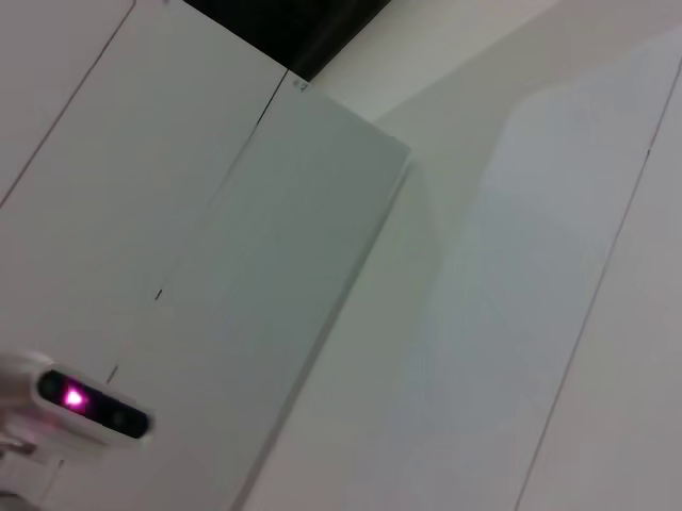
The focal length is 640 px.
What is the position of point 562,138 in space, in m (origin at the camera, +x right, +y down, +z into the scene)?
(0.317, -0.178, 0.964)

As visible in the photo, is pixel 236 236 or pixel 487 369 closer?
pixel 487 369

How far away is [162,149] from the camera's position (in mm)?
1358

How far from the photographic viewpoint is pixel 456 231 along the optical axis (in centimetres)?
110.6

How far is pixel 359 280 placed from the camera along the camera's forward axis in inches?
54.87

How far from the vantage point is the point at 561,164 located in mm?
936

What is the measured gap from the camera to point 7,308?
1243 millimetres

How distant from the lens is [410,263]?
120.5cm

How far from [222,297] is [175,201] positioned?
22.4cm

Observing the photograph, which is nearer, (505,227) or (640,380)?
(640,380)

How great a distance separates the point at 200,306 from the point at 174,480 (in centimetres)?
35.5

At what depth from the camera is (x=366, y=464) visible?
39.49 inches

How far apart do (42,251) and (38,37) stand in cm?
42.1

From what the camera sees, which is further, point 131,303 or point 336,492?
point 131,303

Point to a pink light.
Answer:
(74, 398)

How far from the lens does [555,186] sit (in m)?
0.921

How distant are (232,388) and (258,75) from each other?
0.688 meters

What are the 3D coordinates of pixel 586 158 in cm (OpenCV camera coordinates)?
(32.6, -13.8, 89.0)
